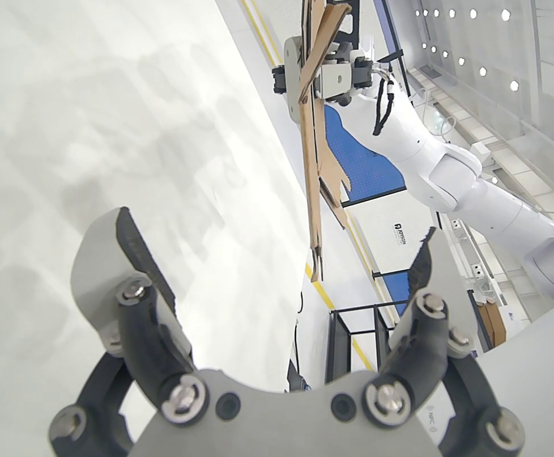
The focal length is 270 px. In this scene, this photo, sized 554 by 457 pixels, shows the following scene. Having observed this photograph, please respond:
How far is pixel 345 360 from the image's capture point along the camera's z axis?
220.2 cm

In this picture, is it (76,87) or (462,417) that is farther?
(76,87)

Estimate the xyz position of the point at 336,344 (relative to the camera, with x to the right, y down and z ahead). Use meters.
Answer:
(0.479, 0.930, 2.185)

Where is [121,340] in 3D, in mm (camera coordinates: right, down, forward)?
(-39, 28, 70)

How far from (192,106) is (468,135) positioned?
6745 mm

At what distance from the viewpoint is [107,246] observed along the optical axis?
0.272 ft

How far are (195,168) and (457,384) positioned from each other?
35.5 cm

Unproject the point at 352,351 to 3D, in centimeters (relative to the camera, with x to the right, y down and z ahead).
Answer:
(70.5, 115.4, 255.1)

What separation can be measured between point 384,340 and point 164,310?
89.68 inches

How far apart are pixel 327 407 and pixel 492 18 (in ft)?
22.024

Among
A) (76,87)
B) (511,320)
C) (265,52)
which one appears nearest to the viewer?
(76,87)

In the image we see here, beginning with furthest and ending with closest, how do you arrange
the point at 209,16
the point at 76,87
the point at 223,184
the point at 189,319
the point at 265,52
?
1. the point at 265,52
2. the point at 209,16
3. the point at 223,184
4. the point at 189,319
5. the point at 76,87

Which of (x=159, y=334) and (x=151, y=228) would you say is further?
(x=151, y=228)

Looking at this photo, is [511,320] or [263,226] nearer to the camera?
[263,226]

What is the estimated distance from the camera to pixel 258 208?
0.499 metres

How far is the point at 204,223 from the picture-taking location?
0.358 meters

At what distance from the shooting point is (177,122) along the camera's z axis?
351mm

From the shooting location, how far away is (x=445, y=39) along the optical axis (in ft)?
17.844

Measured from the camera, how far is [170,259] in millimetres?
293

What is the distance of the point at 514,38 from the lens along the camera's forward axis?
3.932 meters

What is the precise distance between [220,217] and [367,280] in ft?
11.982

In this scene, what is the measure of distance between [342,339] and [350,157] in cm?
195.0

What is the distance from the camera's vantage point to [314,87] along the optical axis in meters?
0.171
